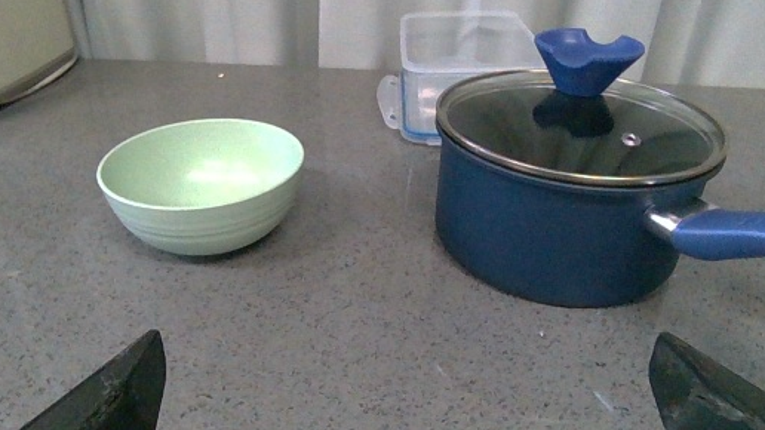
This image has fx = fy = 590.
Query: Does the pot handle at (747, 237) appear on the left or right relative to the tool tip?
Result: right
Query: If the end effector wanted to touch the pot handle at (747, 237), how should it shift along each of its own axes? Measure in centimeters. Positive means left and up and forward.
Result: (-17.0, -7.0, 14.5)
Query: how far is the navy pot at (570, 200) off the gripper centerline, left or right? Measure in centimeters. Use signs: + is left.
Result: -10.6
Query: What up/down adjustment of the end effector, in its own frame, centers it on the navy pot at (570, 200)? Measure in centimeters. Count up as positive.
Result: -7.7
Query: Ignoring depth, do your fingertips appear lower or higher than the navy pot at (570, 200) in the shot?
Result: lower
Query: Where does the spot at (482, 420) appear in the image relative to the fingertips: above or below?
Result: below
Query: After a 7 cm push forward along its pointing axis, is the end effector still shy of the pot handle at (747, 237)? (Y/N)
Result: Y
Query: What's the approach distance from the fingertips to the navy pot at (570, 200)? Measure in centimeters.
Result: 19.2
